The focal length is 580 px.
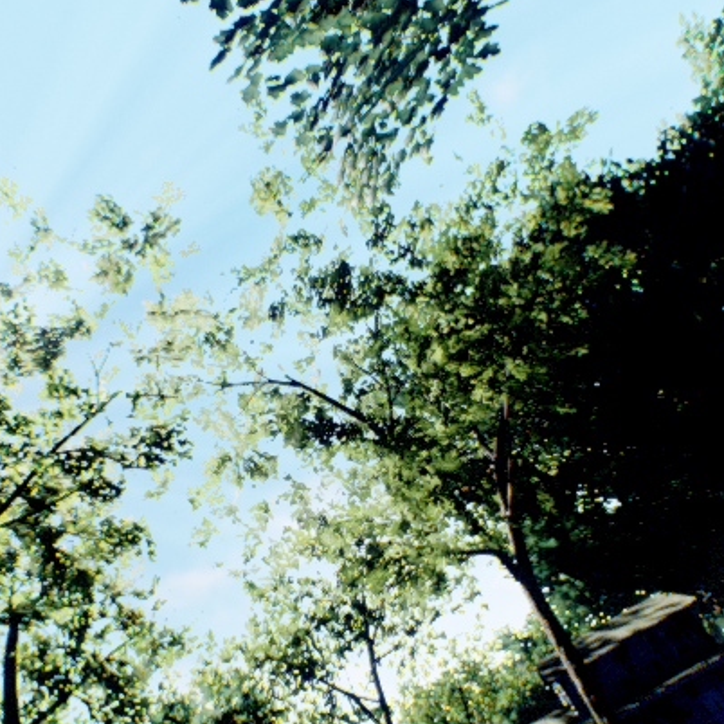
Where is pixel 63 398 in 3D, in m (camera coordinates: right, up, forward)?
(-8.12, -1.09, 15.25)

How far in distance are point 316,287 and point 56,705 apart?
14003mm

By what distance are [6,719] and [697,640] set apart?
41.2 meters

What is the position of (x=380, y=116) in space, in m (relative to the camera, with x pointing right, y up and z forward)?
(0.29, 4.23, 11.03)

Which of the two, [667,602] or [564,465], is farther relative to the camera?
[667,602]

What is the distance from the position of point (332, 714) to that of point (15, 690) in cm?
4071

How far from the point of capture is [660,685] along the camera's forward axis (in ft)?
110

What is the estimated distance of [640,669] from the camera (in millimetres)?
37369

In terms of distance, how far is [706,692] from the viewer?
3575 cm

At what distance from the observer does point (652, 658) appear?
123 feet

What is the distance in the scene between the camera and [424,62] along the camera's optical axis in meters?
10.8

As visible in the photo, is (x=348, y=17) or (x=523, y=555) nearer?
(x=348, y=17)

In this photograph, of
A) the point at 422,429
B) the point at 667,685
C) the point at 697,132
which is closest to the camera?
the point at 422,429

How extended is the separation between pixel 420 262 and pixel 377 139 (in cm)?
833

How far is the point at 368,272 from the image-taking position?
21175 millimetres

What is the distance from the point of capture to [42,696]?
1456cm

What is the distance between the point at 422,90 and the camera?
10.7 meters

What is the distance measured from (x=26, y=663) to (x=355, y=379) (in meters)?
13.5

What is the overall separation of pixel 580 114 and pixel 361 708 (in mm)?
47348

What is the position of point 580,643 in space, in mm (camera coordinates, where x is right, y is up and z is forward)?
(16548, -21584, 41905)

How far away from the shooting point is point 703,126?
3087 cm

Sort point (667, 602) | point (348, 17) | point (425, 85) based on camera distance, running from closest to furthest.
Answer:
point (348, 17) < point (425, 85) < point (667, 602)

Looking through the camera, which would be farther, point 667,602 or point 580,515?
point 667,602
